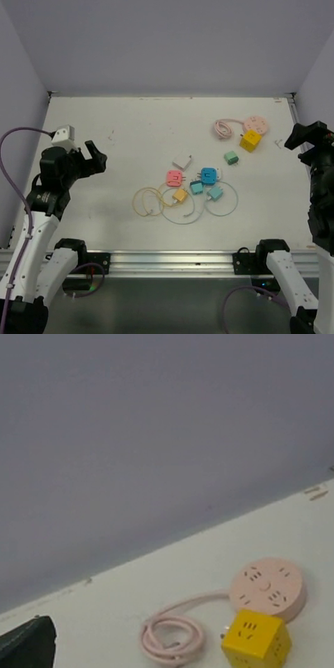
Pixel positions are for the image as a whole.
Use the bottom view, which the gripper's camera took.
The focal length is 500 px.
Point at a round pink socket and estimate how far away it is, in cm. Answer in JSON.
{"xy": [270, 587], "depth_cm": 66.5}
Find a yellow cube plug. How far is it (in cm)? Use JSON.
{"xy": [255, 647], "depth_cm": 57.7}
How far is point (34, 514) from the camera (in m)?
0.773
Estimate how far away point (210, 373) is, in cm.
67.9
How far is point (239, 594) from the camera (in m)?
0.674
